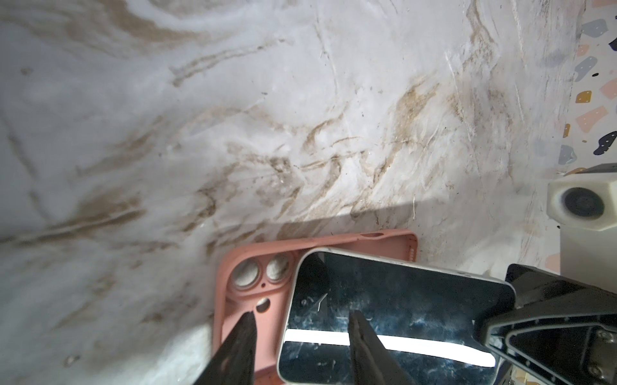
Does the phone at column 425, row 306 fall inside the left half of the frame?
No
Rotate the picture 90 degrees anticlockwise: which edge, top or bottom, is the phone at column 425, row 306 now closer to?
Top
